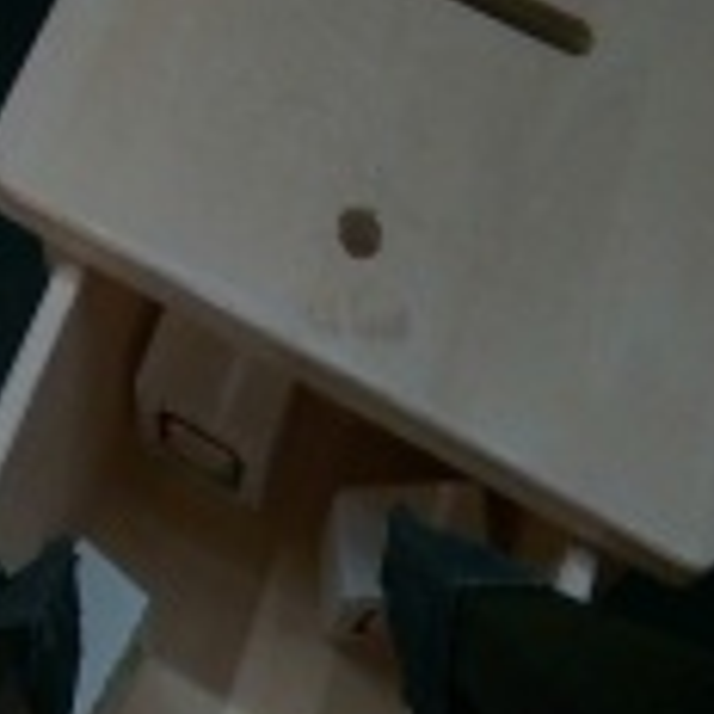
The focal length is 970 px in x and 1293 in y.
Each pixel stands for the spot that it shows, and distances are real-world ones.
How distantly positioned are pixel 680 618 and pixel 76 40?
0.19 metres

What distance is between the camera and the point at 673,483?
17.1 cm

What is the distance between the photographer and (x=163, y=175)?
0.17 meters

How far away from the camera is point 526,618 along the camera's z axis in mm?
112

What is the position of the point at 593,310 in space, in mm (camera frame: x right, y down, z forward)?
(40, -6, 178)

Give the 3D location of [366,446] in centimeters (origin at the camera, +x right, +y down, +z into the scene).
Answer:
(0.2, 1.8, 25.5)

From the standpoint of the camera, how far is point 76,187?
0.557 ft

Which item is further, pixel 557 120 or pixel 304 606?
pixel 304 606

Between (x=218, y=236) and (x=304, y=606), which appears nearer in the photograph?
(x=218, y=236)

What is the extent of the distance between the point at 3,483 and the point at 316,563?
100 mm

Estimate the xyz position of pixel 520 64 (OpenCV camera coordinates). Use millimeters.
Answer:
(29, -41, 192)

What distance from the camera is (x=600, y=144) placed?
18.9 cm

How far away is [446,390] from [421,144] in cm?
3.6

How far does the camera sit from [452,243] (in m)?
0.18

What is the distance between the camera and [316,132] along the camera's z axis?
0.594ft

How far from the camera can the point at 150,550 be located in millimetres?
248

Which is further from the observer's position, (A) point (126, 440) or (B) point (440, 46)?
(A) point (126, 440)

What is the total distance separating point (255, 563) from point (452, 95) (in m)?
0.11

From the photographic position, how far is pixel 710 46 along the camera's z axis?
7.88 inches

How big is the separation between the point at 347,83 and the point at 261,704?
4.69 inches

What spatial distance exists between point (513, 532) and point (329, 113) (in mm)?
87
